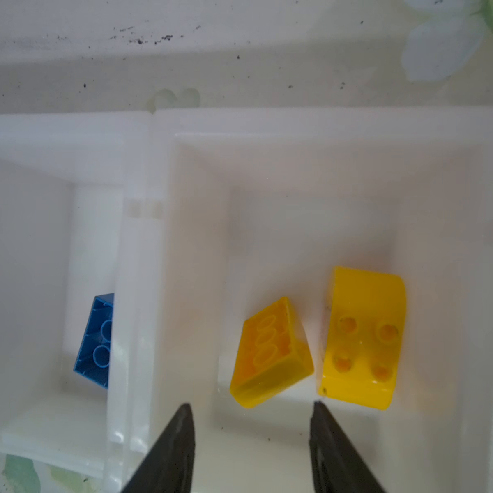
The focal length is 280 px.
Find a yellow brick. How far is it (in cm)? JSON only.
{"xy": [274, 362], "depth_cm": 13.5}
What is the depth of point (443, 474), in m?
0.09
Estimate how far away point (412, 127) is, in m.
0.09
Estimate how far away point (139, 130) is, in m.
0.10
